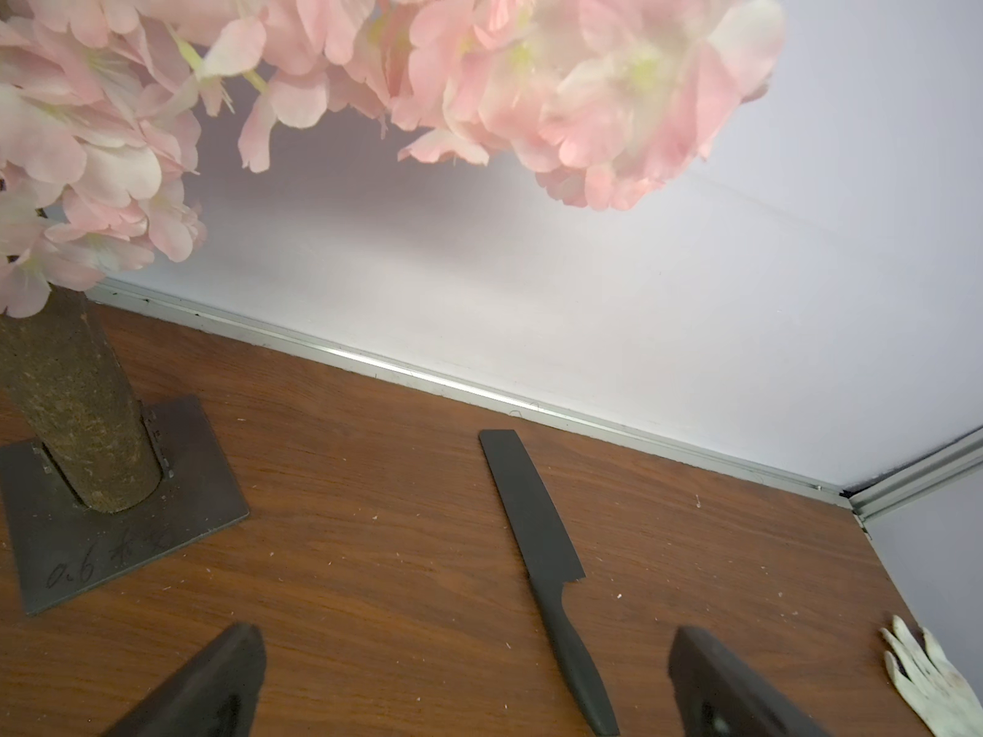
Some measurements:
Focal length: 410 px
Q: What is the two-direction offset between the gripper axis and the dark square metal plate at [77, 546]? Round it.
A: left 11 inches; down 6 inches
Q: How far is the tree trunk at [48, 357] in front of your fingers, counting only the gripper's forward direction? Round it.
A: 5 inches
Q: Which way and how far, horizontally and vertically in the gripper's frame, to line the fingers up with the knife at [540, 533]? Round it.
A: right 3 inches; down 9 inches
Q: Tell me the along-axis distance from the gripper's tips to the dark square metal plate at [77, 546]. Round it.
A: 6 inches
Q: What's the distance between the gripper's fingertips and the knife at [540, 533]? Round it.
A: 14 inches
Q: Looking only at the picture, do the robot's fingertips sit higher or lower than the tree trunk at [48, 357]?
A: lower
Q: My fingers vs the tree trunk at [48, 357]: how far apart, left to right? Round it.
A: left 8 inches
